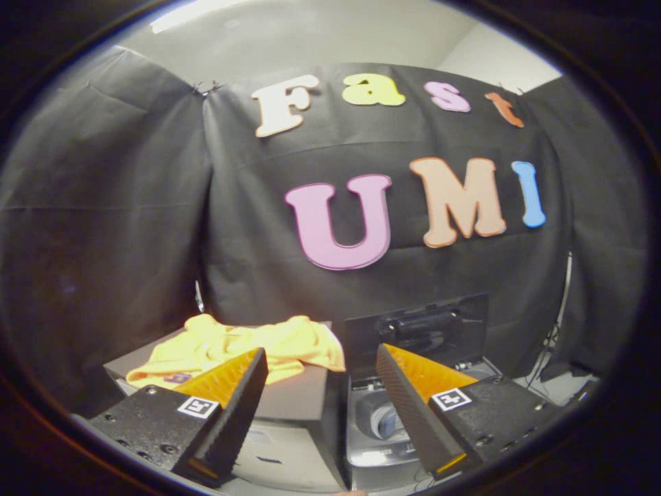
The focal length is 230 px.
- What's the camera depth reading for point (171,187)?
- 58.3 cm
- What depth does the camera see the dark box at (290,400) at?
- 19.2 cm
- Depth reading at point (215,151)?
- 71.0 cm
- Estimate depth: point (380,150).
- 62.9 cm
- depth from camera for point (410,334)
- 43.2 cm
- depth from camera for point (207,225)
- 70.7 cm
